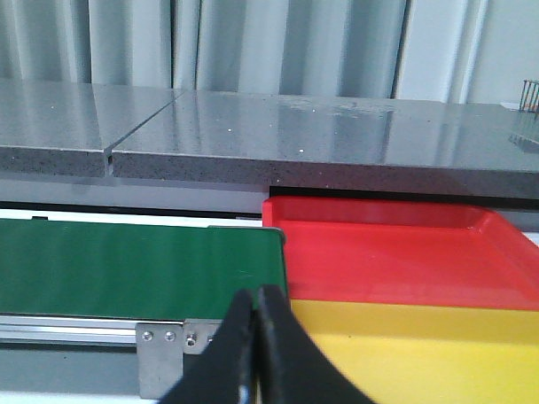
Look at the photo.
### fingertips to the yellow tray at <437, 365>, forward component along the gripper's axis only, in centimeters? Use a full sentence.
The remaining forward travel before the fingers are even with the yellow tray at <437, 365> is 20.1 cm.

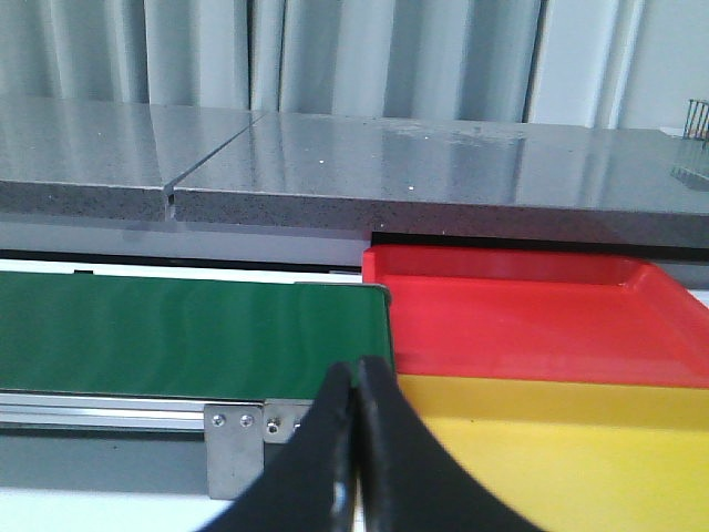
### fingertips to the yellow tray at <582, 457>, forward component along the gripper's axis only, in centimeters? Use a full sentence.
The remaining forward travel before the fingers are even with the yellow tray at <582, 457> is 19.9 cm.

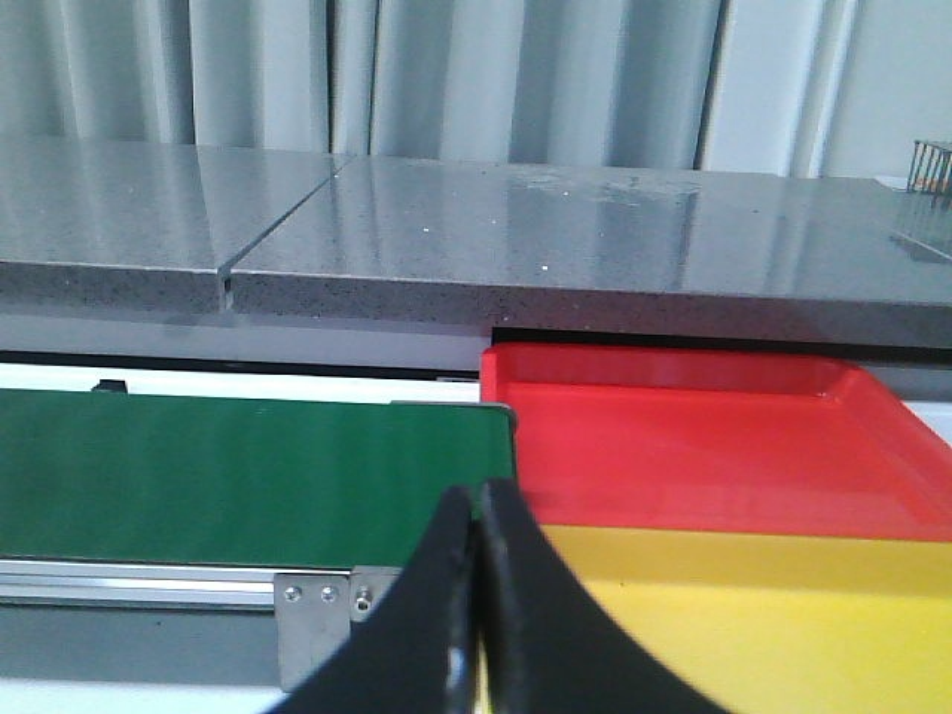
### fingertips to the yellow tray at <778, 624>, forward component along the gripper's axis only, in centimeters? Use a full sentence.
The remaining forward travel before the fingers are even with the yellow tray at <778, 624> is 21.4 cm.

